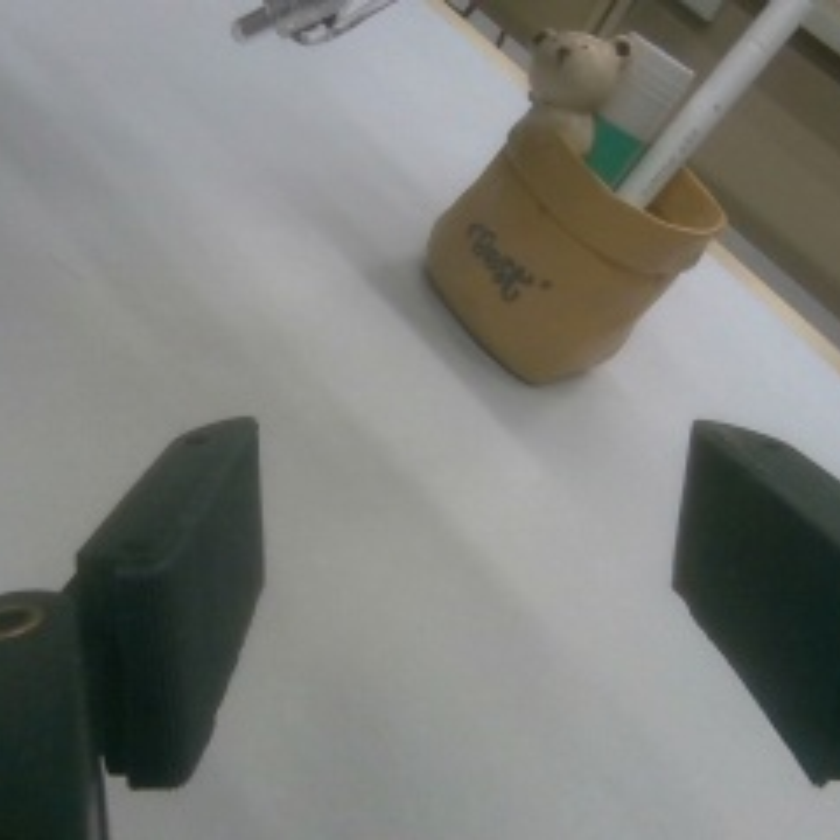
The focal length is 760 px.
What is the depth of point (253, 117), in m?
0.324
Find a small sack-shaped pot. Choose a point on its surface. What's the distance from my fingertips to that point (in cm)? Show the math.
Where the fingertips would meet: at (461, 464), depth ≈ 11.2 cm
Small sack-shaped pot: at (554, 260), depth ≈ 25.2 cm
Ahead = object depth - fingertip depth = 25.2 - 11.2 = 14.0 cm
Right of the fingertips ≈ 4.2 cm
Down from the fingertips ≈ -5.9 cm
Total distance = √(ahead² + right² + down²) = √(14.0² + 4.2² + (-5.9)²) = 15.8 cm
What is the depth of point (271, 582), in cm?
18.2
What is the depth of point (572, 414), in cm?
28.5
